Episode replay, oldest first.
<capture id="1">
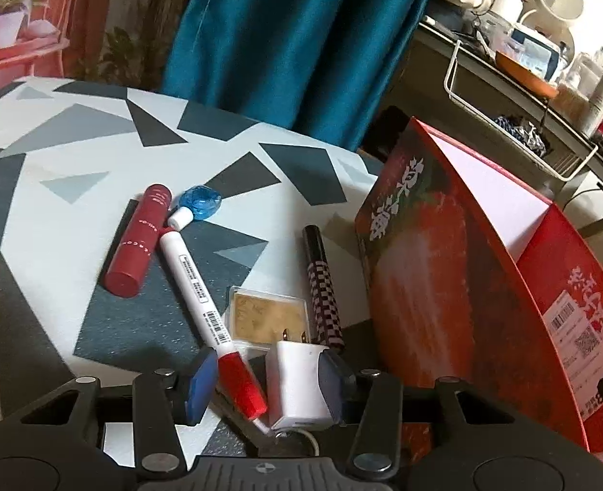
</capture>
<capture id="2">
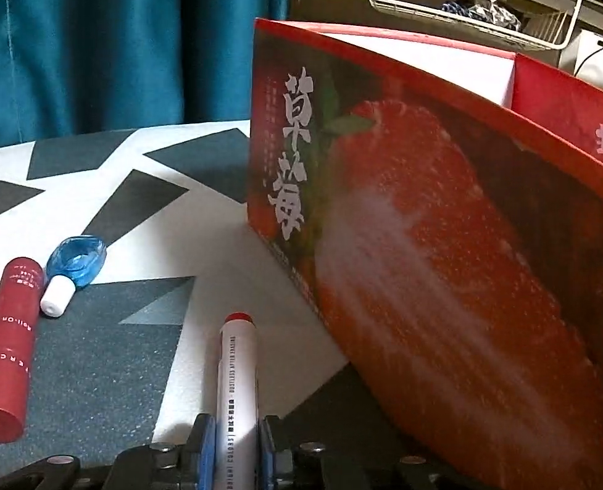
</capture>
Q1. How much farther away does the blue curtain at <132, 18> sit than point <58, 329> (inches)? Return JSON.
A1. {"answer_in": 7.7}

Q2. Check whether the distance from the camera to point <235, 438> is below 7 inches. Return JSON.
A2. {"answer": true}

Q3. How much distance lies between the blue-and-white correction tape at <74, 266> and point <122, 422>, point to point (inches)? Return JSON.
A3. {"answer_in": 3.9}

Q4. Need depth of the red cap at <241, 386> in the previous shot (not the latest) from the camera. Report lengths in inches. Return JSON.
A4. {"answer_in": 7.2}

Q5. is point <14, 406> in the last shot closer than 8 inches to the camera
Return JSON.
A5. {"answer": true}

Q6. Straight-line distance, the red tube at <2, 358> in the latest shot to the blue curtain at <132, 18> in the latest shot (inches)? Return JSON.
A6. {"answer_in": 14.3}

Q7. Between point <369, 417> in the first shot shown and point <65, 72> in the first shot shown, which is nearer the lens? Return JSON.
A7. {"answer": "point <369, 417> in the first shot shown"}

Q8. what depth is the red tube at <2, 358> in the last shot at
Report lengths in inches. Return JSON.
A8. {"answer_in": 6.0}

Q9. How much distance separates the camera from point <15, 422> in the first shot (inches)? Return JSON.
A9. {"answer_in": 2.1}

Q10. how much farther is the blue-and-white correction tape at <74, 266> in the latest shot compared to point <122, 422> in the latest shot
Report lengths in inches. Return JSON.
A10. {"answer_in": 2.4}

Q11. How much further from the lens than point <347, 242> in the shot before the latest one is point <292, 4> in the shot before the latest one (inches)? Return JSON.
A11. {"answer_in": 2.0}

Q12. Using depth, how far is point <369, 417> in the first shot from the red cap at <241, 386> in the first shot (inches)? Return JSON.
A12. {"answer_in": 4.9}

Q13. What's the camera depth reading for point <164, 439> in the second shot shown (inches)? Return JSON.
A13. {"answer_in": 6.2}

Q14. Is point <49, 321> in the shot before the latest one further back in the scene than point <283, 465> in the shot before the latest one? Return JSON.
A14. {"answer": true}

